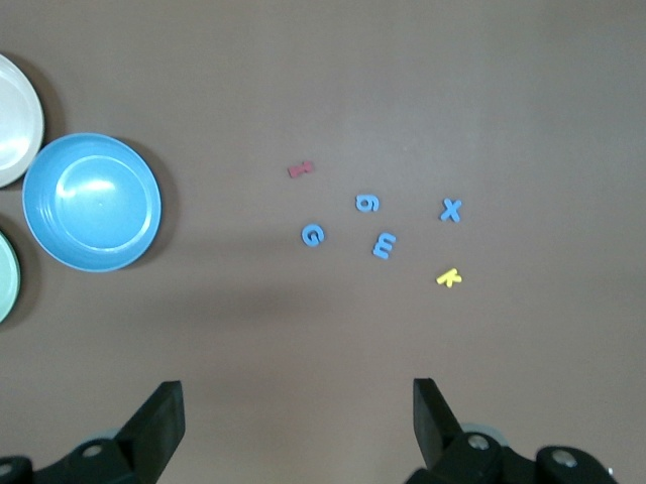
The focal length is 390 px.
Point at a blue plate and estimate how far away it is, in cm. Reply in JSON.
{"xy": [91, 191], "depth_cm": 56.7}
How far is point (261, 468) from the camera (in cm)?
63.3
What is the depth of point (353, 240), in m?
0.59
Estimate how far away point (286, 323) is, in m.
0.60
